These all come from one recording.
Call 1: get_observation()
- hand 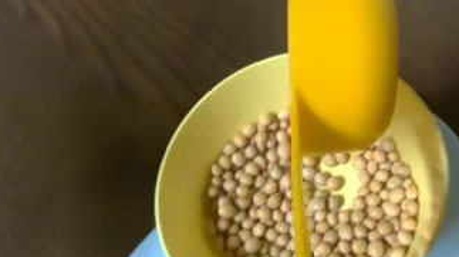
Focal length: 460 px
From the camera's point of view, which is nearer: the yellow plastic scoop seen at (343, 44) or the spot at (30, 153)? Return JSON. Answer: {"answer": "yellow plastic scoop seen at (343, 44)"}
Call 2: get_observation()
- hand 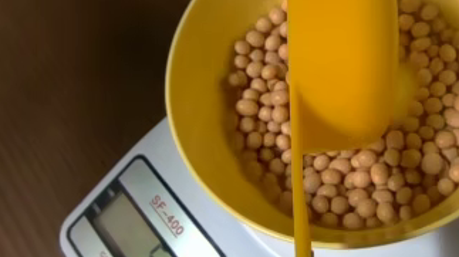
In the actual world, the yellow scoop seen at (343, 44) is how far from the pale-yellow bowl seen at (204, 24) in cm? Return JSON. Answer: {"answer_cm": 6.3}
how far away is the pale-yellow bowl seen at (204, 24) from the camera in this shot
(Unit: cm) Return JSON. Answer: {"answer_cm": 17.0}
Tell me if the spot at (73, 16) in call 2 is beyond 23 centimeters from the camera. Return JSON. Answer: {"answer": true}
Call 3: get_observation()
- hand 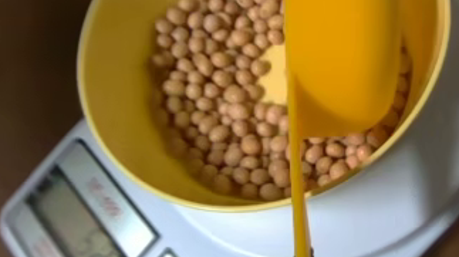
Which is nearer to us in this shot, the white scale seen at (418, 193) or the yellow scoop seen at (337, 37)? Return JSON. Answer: {"answer": "yellow scoop"}
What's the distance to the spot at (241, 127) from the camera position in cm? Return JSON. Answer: {"answer_cm": 17.1}
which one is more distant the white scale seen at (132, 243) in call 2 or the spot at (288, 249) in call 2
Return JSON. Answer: {"answer": "white scale seen at (132, 243) in call 2"}
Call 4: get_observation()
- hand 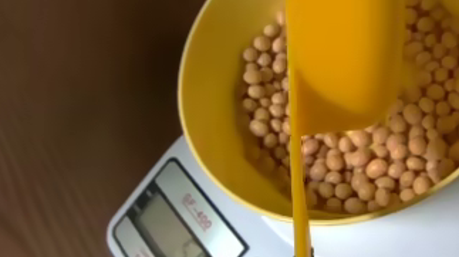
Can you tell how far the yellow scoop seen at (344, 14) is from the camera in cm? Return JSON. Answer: {"answer_cm": 12.2}
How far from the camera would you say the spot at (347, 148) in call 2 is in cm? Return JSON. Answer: {"answer_cm": 13.5}
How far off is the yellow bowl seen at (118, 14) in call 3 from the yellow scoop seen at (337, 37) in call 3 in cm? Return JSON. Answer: {"answer_cm": 8.7}
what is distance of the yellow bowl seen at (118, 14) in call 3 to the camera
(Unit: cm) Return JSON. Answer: {"answer_cm": 17.5}
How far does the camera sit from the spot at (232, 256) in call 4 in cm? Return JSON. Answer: {"answer_cm": 20.8}
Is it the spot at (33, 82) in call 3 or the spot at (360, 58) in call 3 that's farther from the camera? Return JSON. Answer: {"answer": "spot at (33, 82) in call 3"}
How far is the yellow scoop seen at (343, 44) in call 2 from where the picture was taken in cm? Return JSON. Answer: {"answer_cm": 12.3}
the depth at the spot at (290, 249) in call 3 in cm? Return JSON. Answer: {"answer_cm": 17.2}
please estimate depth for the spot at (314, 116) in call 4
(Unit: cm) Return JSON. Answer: {"answer_cm": 12.7}
